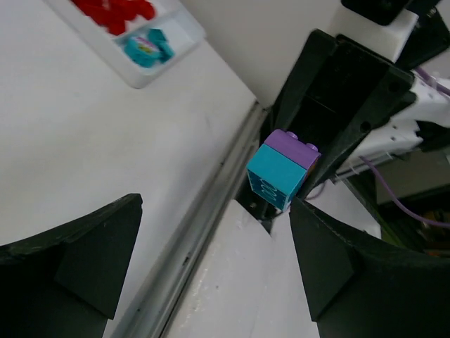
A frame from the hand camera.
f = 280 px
Tip to tip, the purple brick measures about 3.2 centimetres.
In terms of distance to the camera, between the purple brick and the white tray the larger belongs to the white tray.
The camera depth at the lego at <141, 51> is 51.5 centimetres.
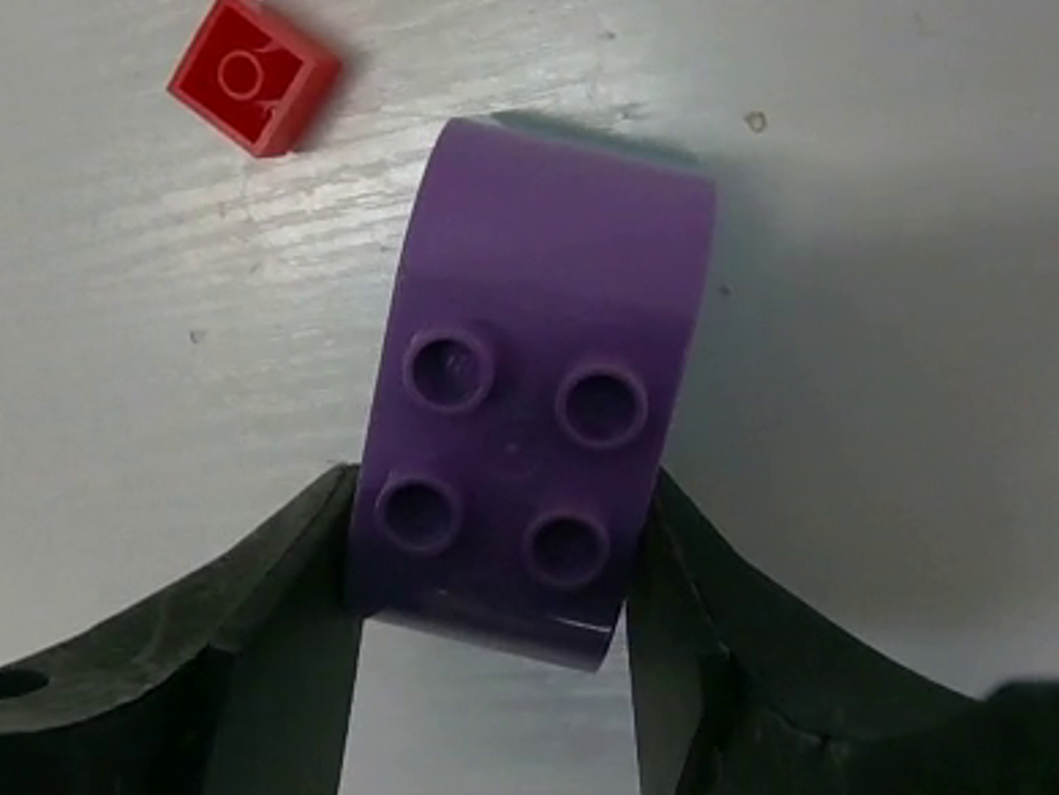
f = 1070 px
Tip to tip, the purple curved brick measures about 6.0 centimetres.
In terms of distance to the camera, between the lego at <254, 72> and the purple curved brick the larger belongs to the lego.
